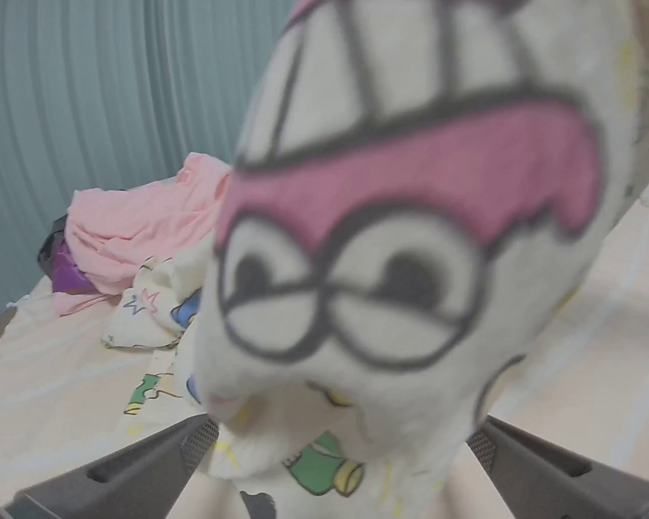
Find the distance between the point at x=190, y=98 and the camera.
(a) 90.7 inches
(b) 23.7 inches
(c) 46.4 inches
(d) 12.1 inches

c

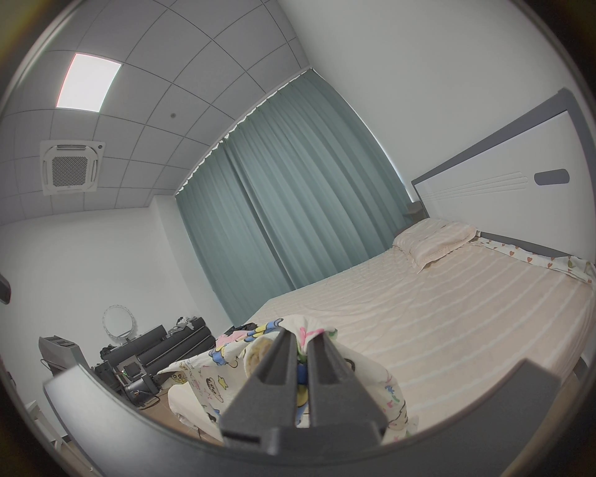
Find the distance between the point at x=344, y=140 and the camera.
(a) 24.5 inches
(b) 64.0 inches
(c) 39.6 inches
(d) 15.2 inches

b

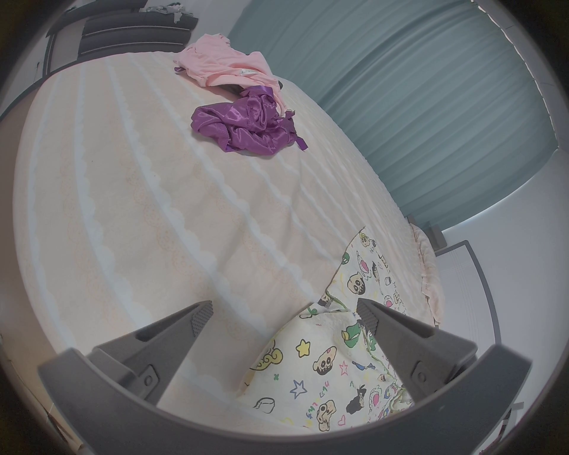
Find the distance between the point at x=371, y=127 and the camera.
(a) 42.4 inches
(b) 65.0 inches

a

